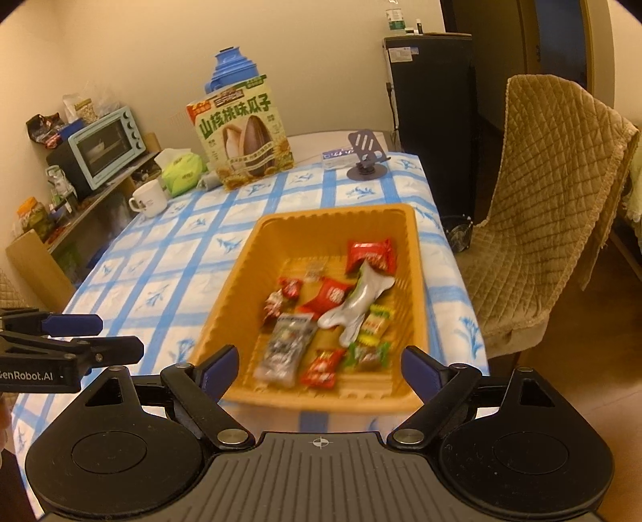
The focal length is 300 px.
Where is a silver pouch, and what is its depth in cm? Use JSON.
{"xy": [357, 305], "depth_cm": 32.6}
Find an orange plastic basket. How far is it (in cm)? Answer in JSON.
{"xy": [241, 289], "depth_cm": 34.5}
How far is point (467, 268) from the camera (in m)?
0.792
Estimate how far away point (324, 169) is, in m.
0.672
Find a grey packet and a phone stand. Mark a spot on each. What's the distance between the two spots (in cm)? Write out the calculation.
Grey packet: pixel (285, 349), depth ≈ 30.3 cm
Phone stand: pixel (367, 157), depth ≈ 56.6 cm
Offset across the image ≈ 34.2 cm
Depth offset = 56.6 - 30.3 = 26.3 cm
Distance = √(offset across the image² + depth offset²) = √(34.2² + 26.3²) = 43.1 cm
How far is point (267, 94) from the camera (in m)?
0.583
